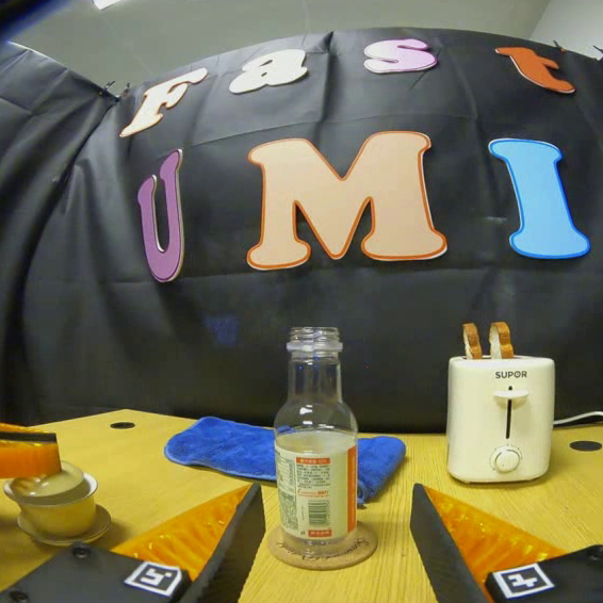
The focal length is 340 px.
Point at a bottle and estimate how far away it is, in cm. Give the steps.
Location: (315, 422)
Edge pixels: (275, 442), (356, 442)
Size in the image = 356 - 275 = 81 px
Physical size ≈ 5.7 cm
Distance = focal length * physical size / size in the image = 340 * 5.7 / 81 = 23.9 cm
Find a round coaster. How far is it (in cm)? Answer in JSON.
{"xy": [315, 563], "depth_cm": 21.4}
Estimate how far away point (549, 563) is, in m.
0.064
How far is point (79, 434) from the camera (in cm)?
51.1
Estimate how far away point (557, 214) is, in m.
0.521
